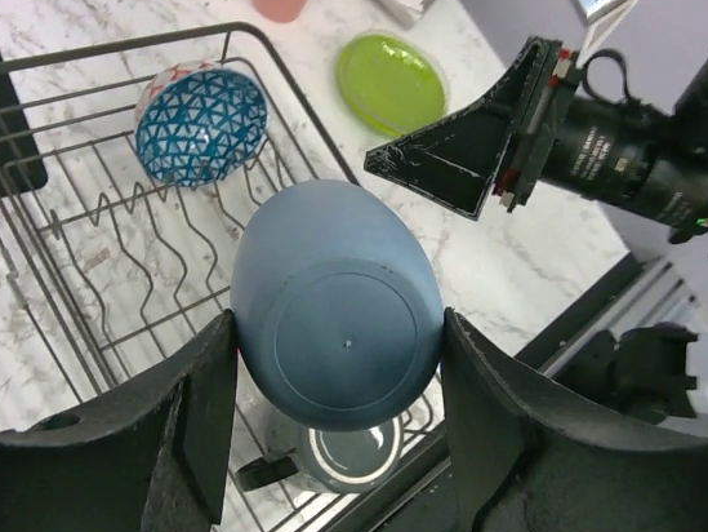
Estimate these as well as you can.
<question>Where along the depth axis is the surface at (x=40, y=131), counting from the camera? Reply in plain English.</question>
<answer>About 445 millimetres from the camera.</answer>
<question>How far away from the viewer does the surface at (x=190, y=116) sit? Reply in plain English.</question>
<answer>The depth is 414 millimetres.</answer>
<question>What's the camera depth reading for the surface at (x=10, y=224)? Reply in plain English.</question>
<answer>The depth is 404 millimetres.</answer>
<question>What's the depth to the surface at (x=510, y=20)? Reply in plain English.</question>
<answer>It's about 784 millimetres away.</answer>
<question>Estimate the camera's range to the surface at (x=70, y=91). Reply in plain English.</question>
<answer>Maybe 469 millimetres.</answer>
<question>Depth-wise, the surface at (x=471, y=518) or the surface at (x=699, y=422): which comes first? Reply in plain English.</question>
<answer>That's the surface at (x=471, y=518).</answer>
